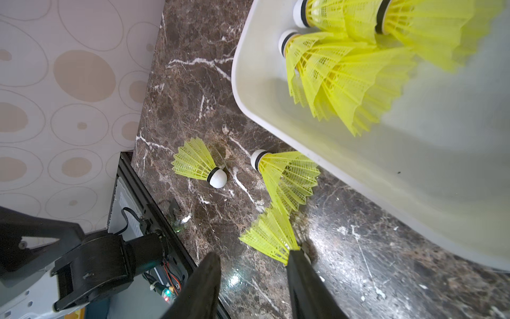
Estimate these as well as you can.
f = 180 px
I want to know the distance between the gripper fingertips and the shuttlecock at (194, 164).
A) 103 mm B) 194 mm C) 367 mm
B)
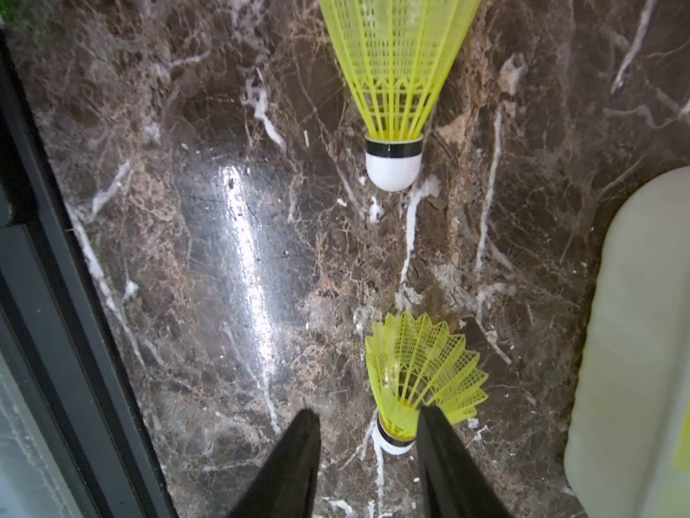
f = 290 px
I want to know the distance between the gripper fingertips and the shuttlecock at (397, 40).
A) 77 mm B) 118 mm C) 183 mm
B)
